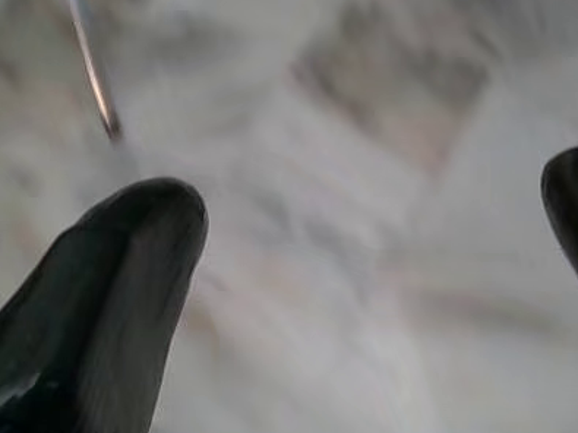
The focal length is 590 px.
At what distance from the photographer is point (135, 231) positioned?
0.072 meters

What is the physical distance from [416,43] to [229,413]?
677 mm

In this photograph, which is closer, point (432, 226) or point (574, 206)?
point (574, 206)

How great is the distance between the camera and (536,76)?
0.956 meters

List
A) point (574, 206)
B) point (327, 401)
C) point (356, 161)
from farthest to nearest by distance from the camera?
point (356, 161)
point (327, 401)
point (574, 206)

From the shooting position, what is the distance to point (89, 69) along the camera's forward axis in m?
0.883

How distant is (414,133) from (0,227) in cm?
64.5

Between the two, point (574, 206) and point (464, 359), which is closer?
point (574, 206)

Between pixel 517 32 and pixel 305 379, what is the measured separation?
2.250 ft

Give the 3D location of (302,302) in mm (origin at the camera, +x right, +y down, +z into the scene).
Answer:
(18, 119, 816)

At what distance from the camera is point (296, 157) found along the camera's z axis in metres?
0.915

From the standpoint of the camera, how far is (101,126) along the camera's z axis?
961mm

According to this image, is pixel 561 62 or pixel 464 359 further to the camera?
pixel 561 62

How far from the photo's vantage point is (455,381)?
763 millimetres

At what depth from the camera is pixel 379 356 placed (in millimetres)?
780

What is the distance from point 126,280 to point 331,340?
0.745 m

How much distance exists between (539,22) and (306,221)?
1.809ft

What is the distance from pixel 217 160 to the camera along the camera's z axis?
920mm

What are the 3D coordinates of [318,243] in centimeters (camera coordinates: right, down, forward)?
(4.1, 3.9, 85.0)

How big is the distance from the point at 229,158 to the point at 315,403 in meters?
0.390

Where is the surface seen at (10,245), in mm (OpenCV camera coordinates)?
(-408, 42, 855)

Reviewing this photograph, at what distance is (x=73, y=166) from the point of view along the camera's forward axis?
0.924 metres

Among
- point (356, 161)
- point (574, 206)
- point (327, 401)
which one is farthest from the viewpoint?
point (356, 161)
